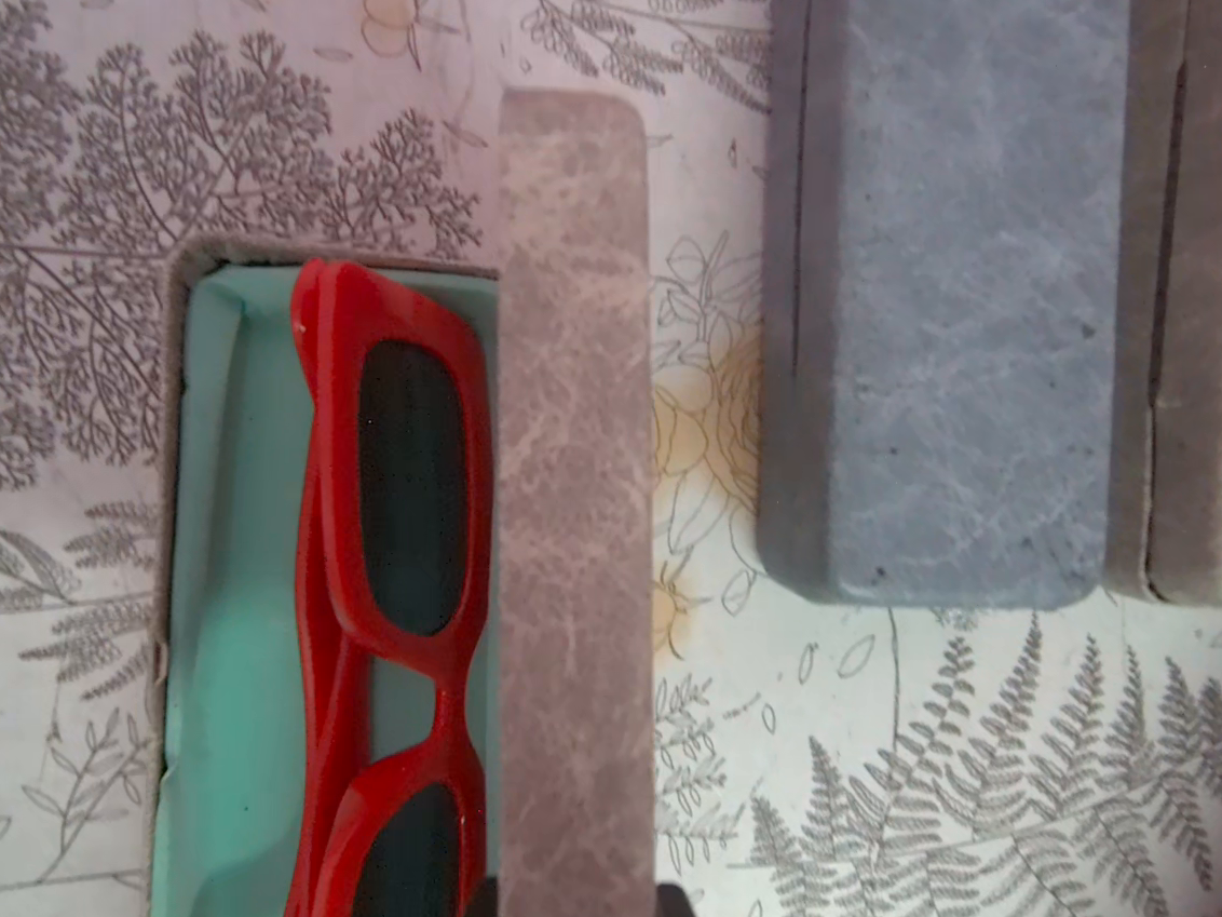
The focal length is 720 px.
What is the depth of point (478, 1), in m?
0.161
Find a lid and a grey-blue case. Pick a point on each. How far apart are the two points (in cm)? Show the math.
Lid: at (572, 500), depth: about 7.9 cm
Grey-blue case: at (961, 220), depth: about 14.5 cm
Gap in the image plane: about 9.1 cm
Depth gap = 14.5 - 7.9 = 6.6 cm
Total distance = sqrt(gap in the image plane^2 + depth gap^2) = sqrt(9.1^2 + 6.6^2) = 11.2 cm
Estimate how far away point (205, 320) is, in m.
0.144
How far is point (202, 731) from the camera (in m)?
0.147
